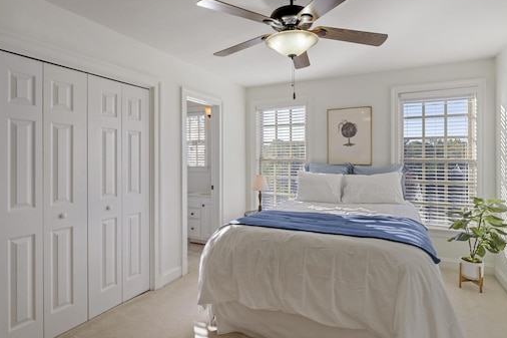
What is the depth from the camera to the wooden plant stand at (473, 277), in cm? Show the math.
Opposite edges: (481, 262), (481, 293)
True span across the view ≈ 32.4 cm
Span in the image = 293 - 262 = 31 px
Focal length ≈ 300 px
Depth = focal length × true span / span in the image = 300 × 32.4 / 31 = 313.5 cm
